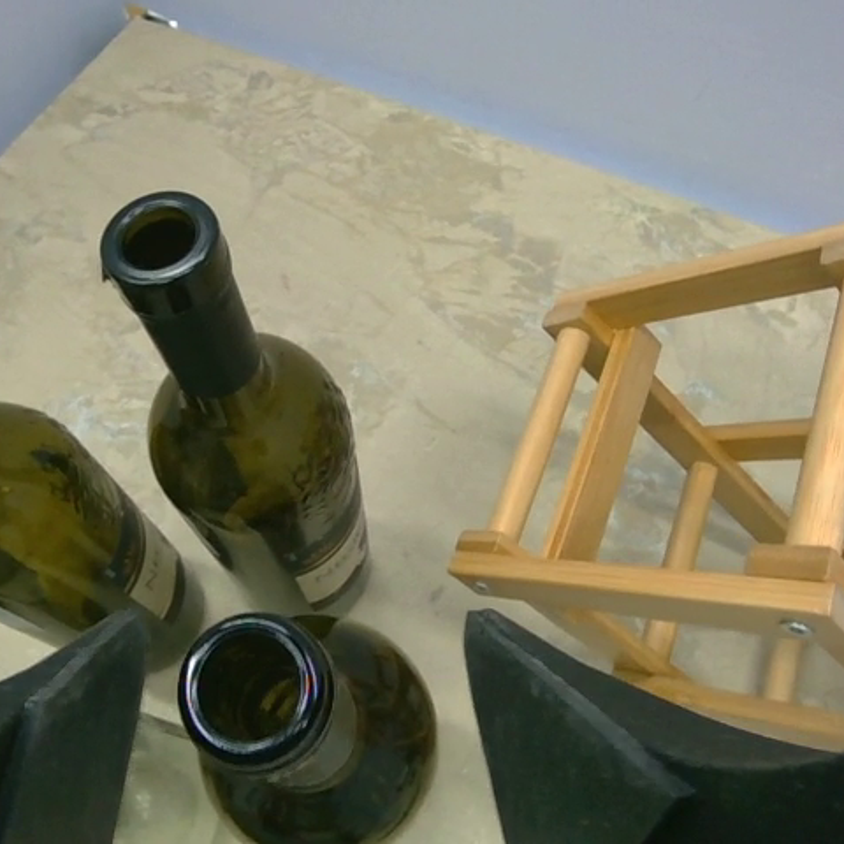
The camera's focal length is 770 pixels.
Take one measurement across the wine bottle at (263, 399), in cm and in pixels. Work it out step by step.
Physical span: about 6.6 cm
Opposite edges: (150, 428), (334, 382)
Apparent span = sqrt((334 - 150)^2 + (428 - 382)^2) = 190 px
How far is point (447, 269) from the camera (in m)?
0.526
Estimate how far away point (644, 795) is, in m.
0.069
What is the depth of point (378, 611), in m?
0.428
